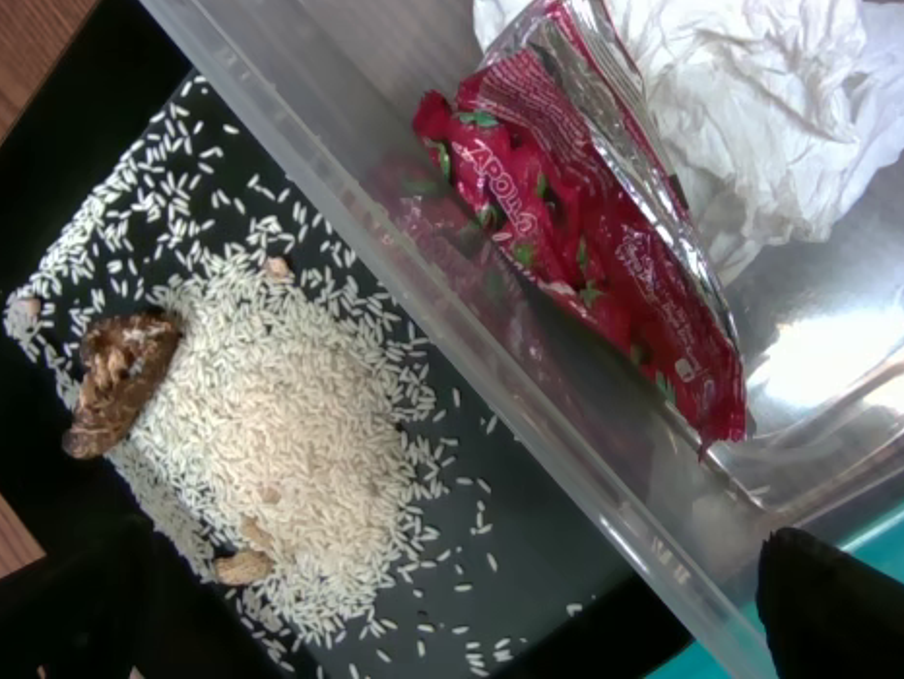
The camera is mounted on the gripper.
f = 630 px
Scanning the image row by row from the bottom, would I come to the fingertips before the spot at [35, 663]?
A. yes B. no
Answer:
B.
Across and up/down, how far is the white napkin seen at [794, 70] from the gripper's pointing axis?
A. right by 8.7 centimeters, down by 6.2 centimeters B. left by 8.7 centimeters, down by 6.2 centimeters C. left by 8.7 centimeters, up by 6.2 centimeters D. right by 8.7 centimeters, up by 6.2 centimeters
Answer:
D.
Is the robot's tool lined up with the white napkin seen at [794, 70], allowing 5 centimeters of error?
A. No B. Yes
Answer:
A.
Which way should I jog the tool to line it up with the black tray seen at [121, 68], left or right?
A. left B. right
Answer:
A.
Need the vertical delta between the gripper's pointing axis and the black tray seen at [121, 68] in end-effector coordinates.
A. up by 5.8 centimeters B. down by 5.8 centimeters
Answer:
A.
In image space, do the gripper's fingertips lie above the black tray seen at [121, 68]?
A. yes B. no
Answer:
B.
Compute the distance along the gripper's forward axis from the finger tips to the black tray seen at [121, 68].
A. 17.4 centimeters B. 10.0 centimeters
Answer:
A.
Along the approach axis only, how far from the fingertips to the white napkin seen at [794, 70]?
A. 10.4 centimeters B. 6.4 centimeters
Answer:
A.
